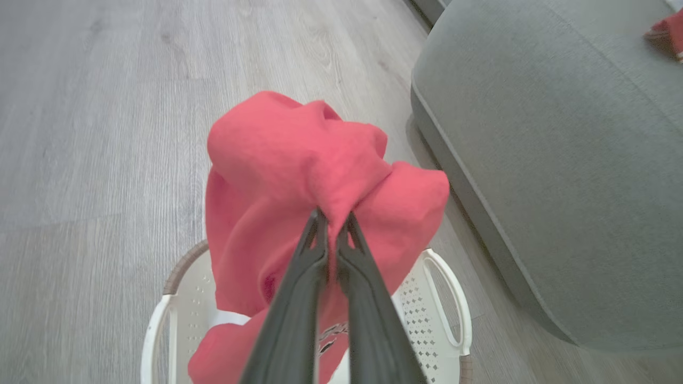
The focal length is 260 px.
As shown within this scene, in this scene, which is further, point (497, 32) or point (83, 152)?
point (83, 152)

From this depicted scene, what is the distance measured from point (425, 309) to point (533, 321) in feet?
0.96

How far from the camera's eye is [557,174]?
304 millimetres

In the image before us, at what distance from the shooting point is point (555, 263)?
12.63 inches

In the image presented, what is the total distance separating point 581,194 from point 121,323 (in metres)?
0.61

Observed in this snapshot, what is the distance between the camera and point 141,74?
56.8 centimetres

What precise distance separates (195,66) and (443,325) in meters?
0.71

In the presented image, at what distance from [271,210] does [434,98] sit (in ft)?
1.48

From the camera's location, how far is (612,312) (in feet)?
0.90

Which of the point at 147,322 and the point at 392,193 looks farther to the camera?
the point at 147,322

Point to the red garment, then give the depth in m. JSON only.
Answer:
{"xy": [298, 176], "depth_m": 0.099}

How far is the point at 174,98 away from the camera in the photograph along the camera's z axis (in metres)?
0.55

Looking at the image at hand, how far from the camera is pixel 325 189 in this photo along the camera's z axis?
96 millimetres

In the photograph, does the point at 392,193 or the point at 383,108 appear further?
the point at 383,108

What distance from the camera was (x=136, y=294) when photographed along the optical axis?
14.52 inches

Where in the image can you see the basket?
[451, 314]

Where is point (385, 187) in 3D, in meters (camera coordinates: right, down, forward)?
(0.020, 0.002, 0.114)

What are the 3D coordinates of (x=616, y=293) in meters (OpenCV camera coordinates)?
(0.304, 0.122, 0.268)

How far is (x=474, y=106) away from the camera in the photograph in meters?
0.40
